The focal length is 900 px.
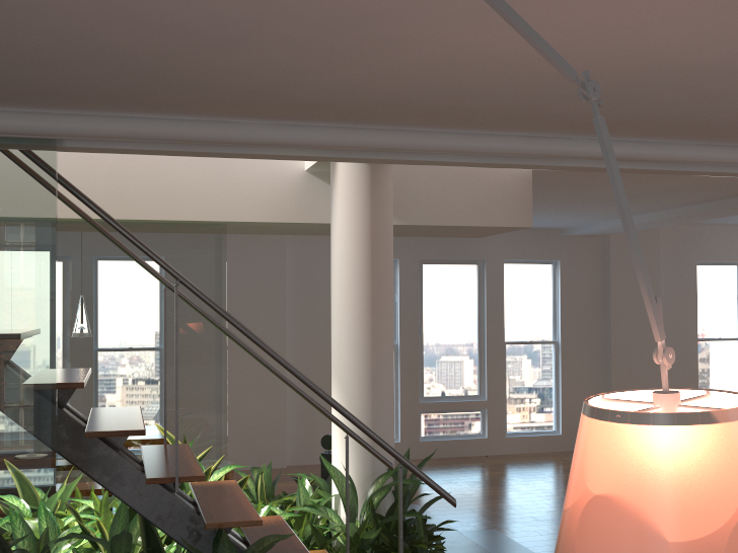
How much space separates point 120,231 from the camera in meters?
3.01

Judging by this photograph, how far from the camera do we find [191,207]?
16.9ft

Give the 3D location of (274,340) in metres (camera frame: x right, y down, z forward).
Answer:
(-1.05, 0.71, 9.90)

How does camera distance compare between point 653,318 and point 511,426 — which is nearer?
point 653,318

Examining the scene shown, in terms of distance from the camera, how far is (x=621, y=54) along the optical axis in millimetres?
2113

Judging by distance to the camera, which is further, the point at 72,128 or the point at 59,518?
the point at 59,518

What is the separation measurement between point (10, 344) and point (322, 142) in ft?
3.75

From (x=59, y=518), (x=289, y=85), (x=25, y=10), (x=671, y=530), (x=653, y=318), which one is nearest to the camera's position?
(x=671, y=530)

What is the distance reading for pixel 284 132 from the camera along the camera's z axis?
2.84 m

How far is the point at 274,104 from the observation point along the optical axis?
8.54 feet

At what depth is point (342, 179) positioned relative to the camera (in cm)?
461

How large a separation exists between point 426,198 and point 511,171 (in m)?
0.60

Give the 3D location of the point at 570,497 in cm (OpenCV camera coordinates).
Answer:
(28, 31, 124)

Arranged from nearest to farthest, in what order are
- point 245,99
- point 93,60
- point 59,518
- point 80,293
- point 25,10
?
point 25,10, point 93,60, point 245,99, point 59,518, point 80,293

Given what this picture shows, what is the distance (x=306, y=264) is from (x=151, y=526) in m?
6.64

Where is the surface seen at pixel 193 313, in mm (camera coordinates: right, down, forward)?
(-1035, 218, 5278)

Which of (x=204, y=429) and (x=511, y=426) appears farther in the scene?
(x=511, y=426)

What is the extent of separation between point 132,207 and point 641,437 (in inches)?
170

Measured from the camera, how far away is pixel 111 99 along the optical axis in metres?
2.53

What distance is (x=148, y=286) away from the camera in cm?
521

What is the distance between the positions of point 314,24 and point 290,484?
298 inches

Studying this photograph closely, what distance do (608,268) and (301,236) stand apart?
384cm

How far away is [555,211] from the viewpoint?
8884mm
